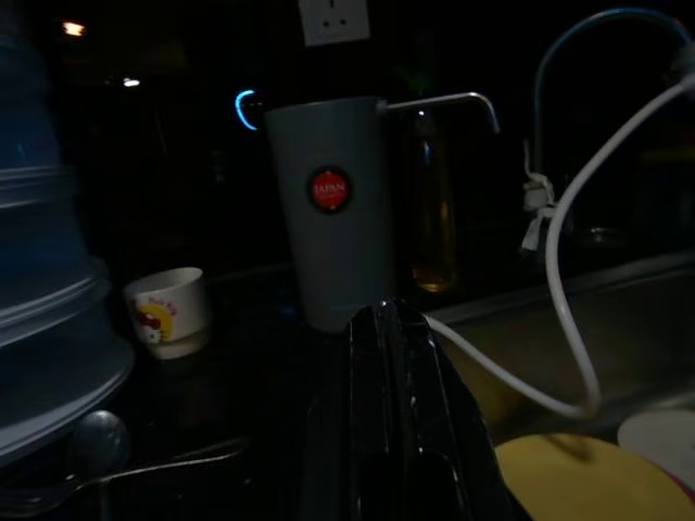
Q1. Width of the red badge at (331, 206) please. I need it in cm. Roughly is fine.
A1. 4 cm.

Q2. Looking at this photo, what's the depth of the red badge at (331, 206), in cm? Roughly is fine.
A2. 43 cm.

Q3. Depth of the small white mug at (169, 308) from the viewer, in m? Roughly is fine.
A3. 0.45 m.

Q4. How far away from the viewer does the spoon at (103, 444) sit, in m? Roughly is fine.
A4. 0.33 m.

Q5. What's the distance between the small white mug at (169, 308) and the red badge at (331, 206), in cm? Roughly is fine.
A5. 20 cm.

